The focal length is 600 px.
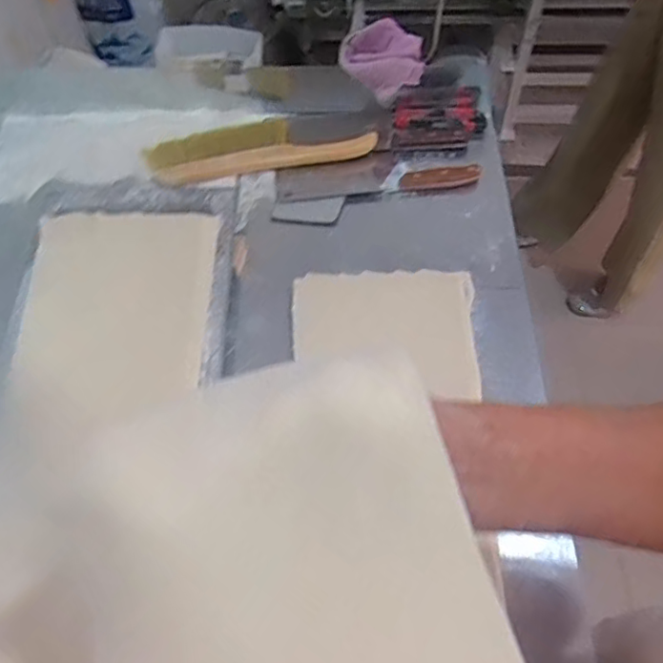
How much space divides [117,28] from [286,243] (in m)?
1.437

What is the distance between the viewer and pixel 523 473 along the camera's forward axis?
32.1cm

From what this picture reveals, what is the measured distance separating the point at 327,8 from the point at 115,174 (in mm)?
1015

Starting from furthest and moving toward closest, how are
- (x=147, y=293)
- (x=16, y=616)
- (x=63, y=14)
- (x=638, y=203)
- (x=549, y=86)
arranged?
(x=549, y=86) → (x=638, y=203) → (x=63, y=14) → (x=147, y=293) → (x=16, y=616)

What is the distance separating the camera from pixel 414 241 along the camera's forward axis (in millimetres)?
858

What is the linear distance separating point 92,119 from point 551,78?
64.24 inches

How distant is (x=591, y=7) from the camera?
70.70 inches

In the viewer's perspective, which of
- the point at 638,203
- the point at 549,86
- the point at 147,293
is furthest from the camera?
the point at 549,86

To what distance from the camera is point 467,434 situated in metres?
0.321

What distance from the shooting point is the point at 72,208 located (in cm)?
84.6

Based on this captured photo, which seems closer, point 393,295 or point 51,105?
point 393,295

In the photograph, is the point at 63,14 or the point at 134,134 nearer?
the point at 134,134

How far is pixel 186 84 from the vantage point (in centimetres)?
94.9

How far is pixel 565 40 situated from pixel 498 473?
2.154 m

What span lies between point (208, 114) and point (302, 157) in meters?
0.195

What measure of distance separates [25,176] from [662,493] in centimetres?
98.7

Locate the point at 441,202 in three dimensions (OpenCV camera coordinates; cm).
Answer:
(16.3, -19.2, 89.2)

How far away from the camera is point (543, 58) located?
2170 millimetres

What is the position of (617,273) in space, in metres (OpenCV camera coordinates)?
(0.863, -0.176, 1.804)

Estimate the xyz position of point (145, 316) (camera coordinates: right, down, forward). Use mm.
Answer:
(-229, -19, 746)

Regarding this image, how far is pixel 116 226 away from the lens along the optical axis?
0.815 m

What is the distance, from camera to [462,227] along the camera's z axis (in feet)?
2.851

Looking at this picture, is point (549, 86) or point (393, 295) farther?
point (549, 86)
